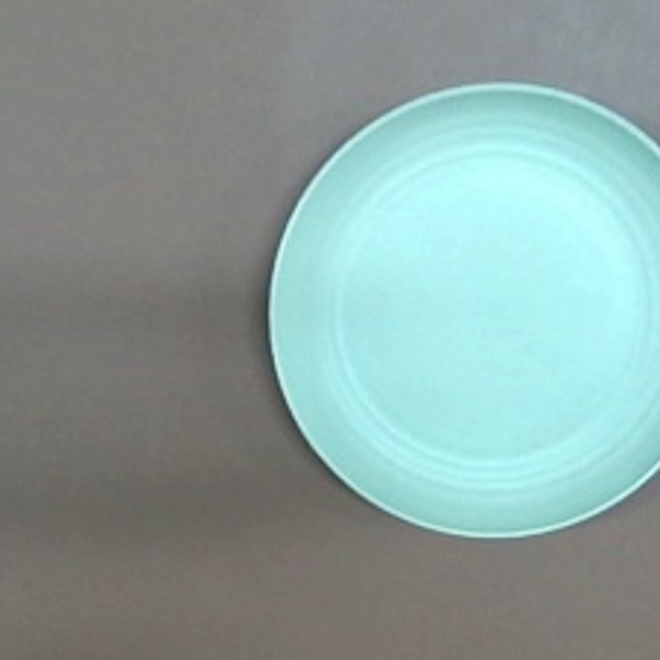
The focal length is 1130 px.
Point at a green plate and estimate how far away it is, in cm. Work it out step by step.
Pixel: (497, 302)
Opposite edges: (497, 86), (497, 535)
Size in pixels = 535 - 86 = 449 px
True size ≈ 22.3 cm
Distance = focal length * true size / size in pixels = 1130 * 22.3 / 449 = 56.1 cm
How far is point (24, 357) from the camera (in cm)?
58.9
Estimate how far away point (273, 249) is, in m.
0.571
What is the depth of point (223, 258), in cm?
57.3
